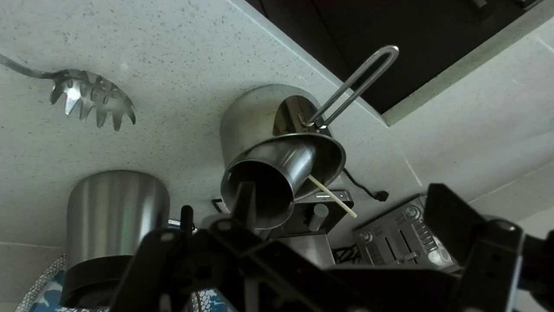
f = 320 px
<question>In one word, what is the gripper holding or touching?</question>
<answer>Cup</answer>
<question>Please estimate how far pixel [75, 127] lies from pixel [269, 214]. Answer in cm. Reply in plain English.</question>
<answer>The straight-line distance between pixel [75, 127] and pixel [269, 214] is 28.5 centimetres.</answer>
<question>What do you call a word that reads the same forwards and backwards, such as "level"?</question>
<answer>A palindrome</answer>
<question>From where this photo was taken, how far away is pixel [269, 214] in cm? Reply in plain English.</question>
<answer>The camera sees pixel [269, 214] at a depth of 35.3 centimetres.</answer>
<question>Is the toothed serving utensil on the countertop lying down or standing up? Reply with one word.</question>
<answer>Lying</answer>
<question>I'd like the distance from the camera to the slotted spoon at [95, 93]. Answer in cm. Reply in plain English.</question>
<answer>Measured from the camera, the slotted spoon at [95, 93] is 36.1 centimetres away.</answer>
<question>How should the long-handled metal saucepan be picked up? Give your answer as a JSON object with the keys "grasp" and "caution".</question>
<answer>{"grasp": "hold the long handle firmly", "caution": "keep it level and check whether the metal is hot"}</answer>
